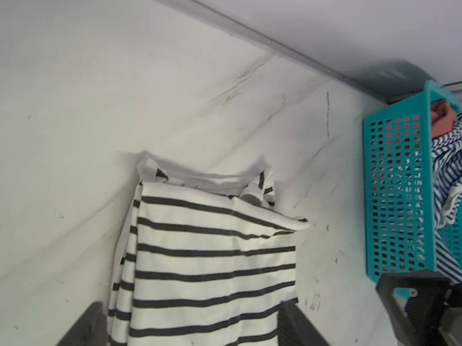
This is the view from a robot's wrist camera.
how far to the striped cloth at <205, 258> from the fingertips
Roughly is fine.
about 163 mm
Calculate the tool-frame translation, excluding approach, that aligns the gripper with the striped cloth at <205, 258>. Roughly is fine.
right: 10 mm, down: 101 mm
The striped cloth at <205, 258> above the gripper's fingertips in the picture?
yes
